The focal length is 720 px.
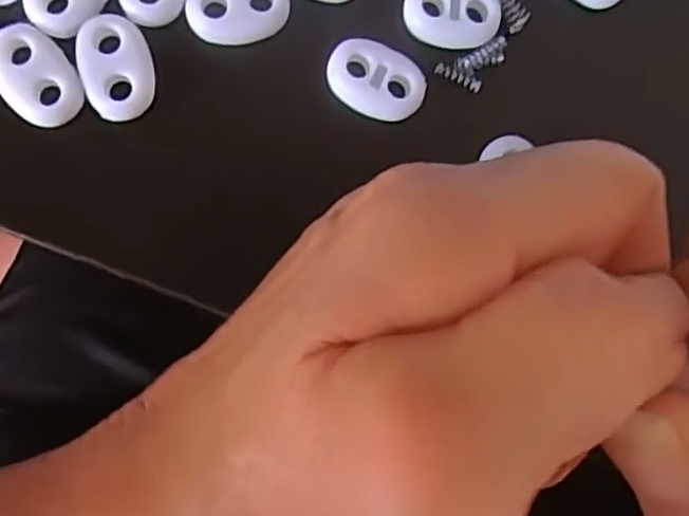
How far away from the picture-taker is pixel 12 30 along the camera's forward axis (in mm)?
152

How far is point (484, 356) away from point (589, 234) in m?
0.032

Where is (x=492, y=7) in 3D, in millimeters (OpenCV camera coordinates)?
(35, -58, 168)

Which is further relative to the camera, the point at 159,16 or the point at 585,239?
the point at 159,16

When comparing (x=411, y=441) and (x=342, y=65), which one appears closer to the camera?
(x=411, y=441)

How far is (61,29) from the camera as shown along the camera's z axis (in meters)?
0.155

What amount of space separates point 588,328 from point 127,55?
114 millimetres

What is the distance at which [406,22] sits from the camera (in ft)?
0.546

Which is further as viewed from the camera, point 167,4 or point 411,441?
point 167,4

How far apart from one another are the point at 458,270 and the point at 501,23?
4.00 inches

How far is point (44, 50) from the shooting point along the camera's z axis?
0.500 feet

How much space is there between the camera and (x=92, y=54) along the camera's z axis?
0.508 ft

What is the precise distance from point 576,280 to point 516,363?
1.6cm

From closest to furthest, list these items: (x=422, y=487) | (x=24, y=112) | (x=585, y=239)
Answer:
(x=422, y=487) → (x=585, y=239) → (x=24, y=112)

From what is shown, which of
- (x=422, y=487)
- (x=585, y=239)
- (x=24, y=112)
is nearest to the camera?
(x=422, y=487)

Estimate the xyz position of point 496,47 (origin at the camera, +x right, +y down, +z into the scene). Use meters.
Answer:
(0.036, -0.050, 0.169)

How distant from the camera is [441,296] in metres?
0.088

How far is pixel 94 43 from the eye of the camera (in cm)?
15.5

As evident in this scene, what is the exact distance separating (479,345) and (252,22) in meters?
0.105

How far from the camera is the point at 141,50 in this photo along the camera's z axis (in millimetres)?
156

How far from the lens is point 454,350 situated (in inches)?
3.29

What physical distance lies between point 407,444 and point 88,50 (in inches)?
4.66

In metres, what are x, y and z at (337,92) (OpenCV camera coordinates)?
(-0.002, -0.037, 0.163)
